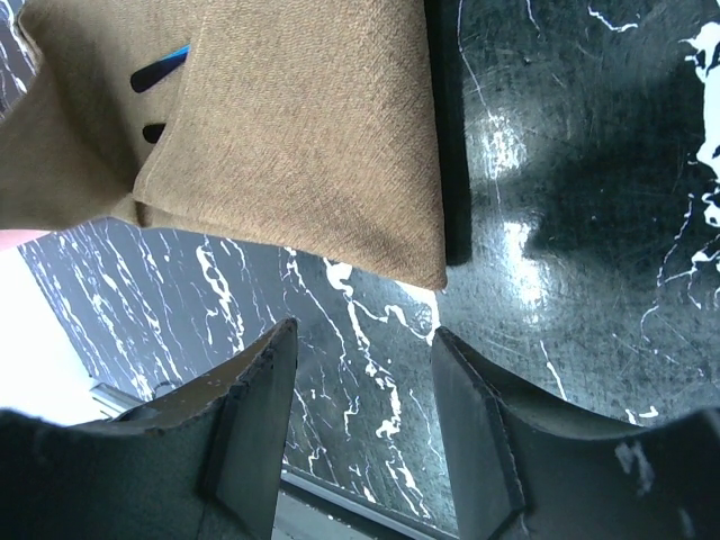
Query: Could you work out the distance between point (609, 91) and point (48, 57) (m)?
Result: Roughly 0.321 meters in a straight line.
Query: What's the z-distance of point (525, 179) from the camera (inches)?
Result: The depth is 5.9 inches.
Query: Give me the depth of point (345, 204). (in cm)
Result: 18.5 centimeters, roughly.
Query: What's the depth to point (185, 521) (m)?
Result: Point (185, 521) sits about 0.066 meters away.
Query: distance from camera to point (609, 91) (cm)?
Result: It's 12.5 centimeters away.
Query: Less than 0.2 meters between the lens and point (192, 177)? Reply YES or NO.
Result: NO.
